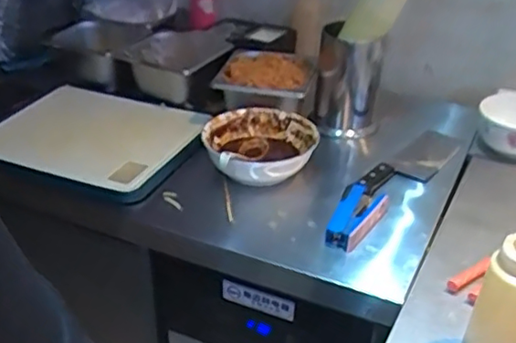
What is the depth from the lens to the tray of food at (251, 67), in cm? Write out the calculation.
Edge pixels: (222, 68), (314, 78)
Physical size across the view ≈ 15.4 cm
Apparent size = √((314 − 222)² + (78 − 68)²) = 93 px
Focal length ≈ 620 px
Distance from the camera = focal length × physical size / apparent size = 620 × 15.4 / 93 = 102.7 cm
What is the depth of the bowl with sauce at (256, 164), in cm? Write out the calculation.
Edge pixels: (201, 141), (319, 141)
Physical size across the view ≈ 18.4 cm
Apparent size = 319 − 201 = 118 px
Distance from the camera = focal length × physical size / apparent size = 620 × 18.4 / 118 = 96.7 cm
